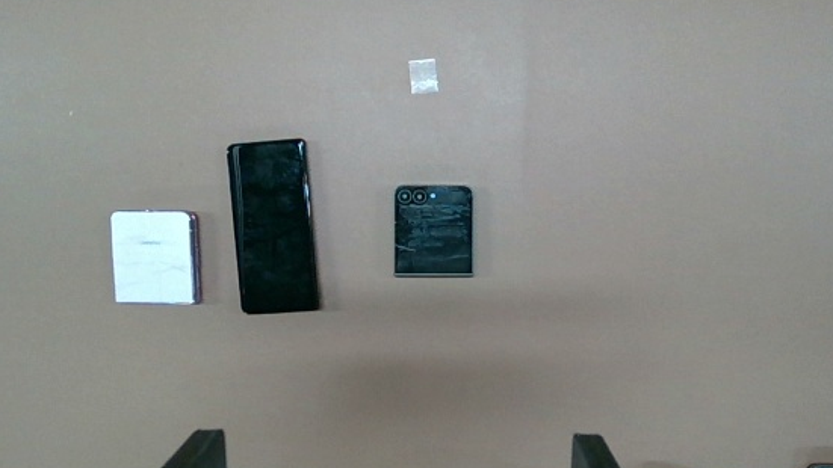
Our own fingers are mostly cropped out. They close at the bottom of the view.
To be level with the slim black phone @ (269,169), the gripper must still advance 37.2 cm.
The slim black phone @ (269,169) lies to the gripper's left.
